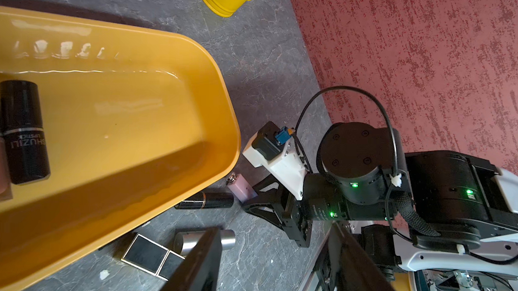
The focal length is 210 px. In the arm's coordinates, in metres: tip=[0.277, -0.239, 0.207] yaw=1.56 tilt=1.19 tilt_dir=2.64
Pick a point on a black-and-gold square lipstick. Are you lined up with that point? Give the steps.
Black-and-gold square lipstick: at (149, 253)
Going straight down, the gripper lands at: (124, 238)
Error right in the picture ≈ 0.018 m
Error up in the picture ≈ -0.013 m
Picture right, in the arm's axes = (cos(yaw), sin(yaw)) = (cos(1.56), sin(1.56)) = (0.011, 1.000)
Picture up, in the arm's axes = (-sin(yaw), cos(yaw)) = (-1.000, 0.011)
Move = error right × picture right + error up × picture up = 0.018 × (0.011, 1.000) + (-0.013) × (-1.000, 0.011) = (0.013, 0.018) m
Target = tip + move = (0.277, -0.239) + (0.013, 0.018) = (0.290, -0.221) m
Length of the move = √(0.013² + 0.018²) = 0.022 m
Lined up (within 0.02 m)? 0.022 ≥ 0.02, so no
